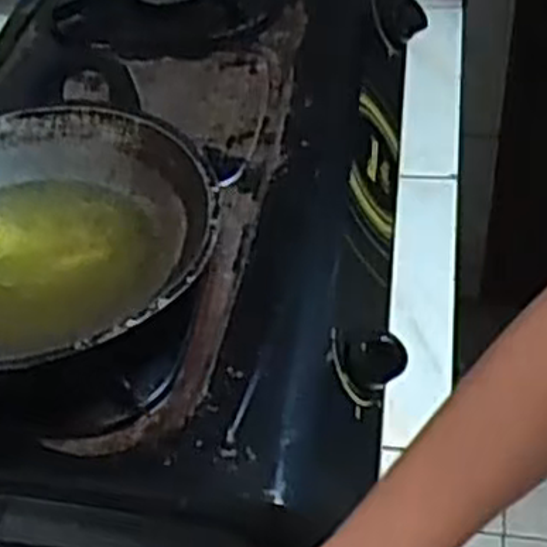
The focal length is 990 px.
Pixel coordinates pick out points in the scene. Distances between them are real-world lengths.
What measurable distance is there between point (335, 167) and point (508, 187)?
585mm

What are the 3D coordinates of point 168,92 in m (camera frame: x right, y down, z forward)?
(-0.085, -0.146, 0.790)

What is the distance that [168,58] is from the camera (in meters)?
0.843

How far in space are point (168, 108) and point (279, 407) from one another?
29.5 cm

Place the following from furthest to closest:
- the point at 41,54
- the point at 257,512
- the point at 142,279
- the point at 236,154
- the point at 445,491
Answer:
the point at 41,54
the point at 236,154
the point at 142,279
the point at 257,512
the point at 445,491

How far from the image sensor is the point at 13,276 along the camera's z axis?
628 millimetres

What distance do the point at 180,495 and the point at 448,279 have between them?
0.356 m

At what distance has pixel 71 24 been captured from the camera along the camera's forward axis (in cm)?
88.1

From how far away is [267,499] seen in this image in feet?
1.784

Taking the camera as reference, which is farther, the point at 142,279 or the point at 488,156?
the point at 488,156

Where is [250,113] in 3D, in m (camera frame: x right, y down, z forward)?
(-0.018, -0.127, 0.779)

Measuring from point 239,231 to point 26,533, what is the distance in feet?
0.795

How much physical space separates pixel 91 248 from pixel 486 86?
3.255 feet

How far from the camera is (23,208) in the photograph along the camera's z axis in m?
0.665

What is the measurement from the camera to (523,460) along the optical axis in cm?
45.4

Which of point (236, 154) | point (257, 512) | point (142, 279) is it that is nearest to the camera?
point (257, 512)

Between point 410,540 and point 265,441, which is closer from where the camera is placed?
point 410,540

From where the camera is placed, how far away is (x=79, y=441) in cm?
57.1

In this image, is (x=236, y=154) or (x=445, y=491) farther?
(x=236, y=154)

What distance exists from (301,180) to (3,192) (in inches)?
8.58

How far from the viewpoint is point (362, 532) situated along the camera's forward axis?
478 millimetres

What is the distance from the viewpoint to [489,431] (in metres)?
0.457

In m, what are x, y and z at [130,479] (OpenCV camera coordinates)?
(-0.081, 0.116, 0.555)
